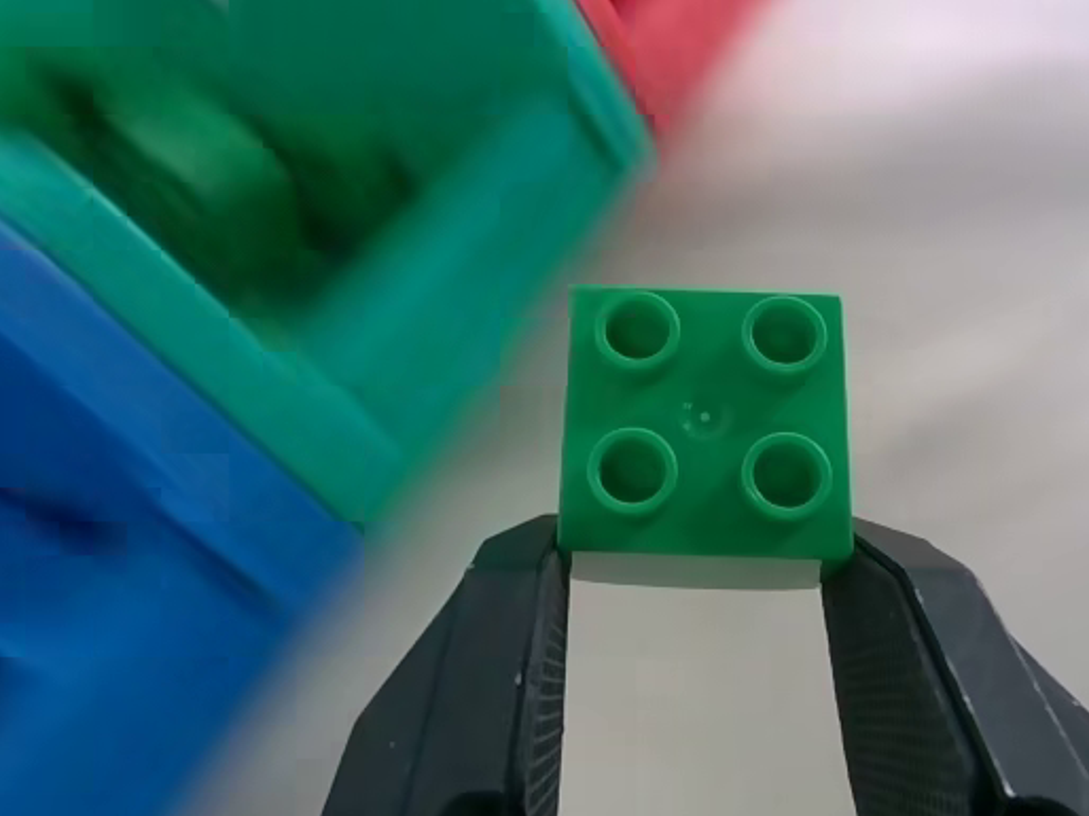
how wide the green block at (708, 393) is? 0.031 meters
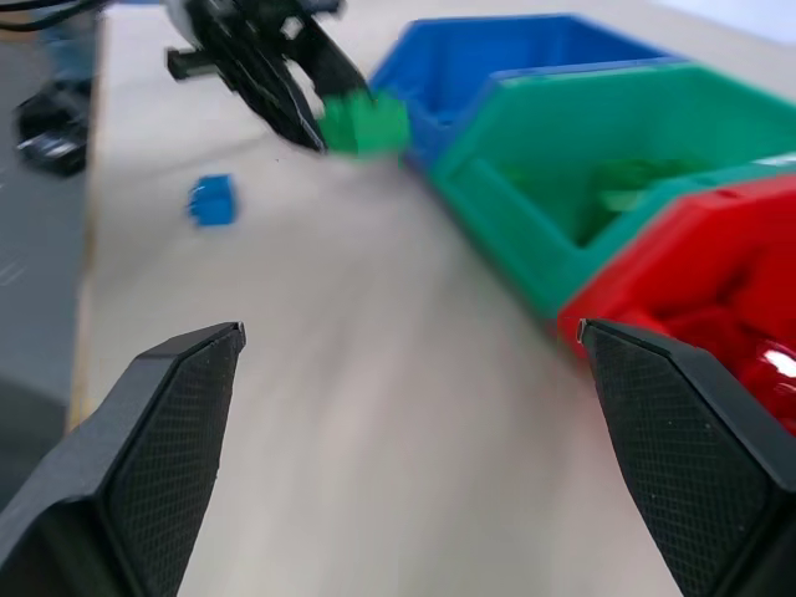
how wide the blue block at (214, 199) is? 0.025 meters
